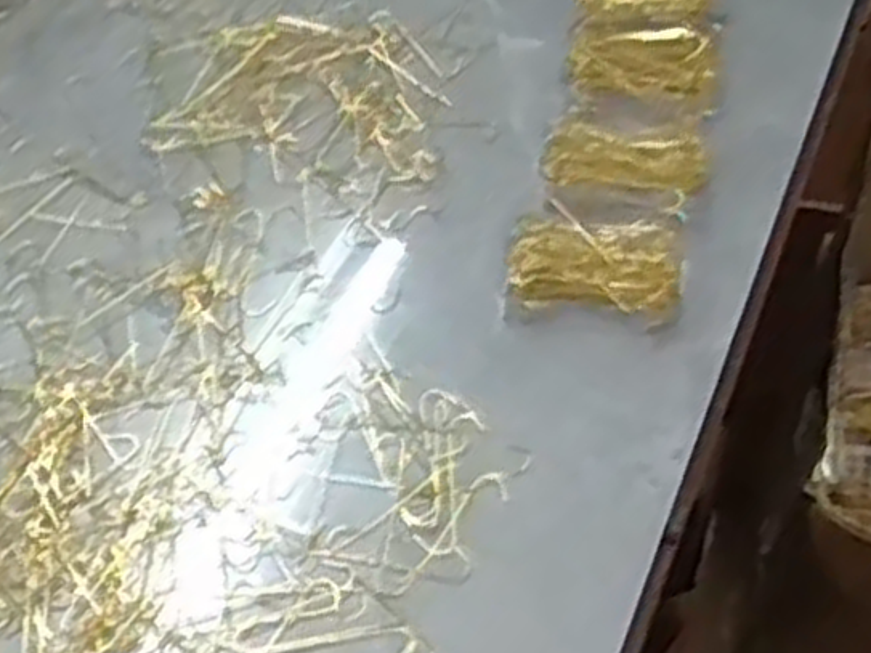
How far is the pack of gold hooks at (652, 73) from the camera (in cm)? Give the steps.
Opposite edges: (570, 49), (718, 72)
Physical size ≈ 7.2 cm
Size in pixels = √((718 − 570)² + (72 − 49)²) = 150 px
Focal length ≈ 1210 px
Distance from the camera = focal length × physical size ÷ size in pixels = 1210 × 7.2 ÷ 150 = 58.1 cm
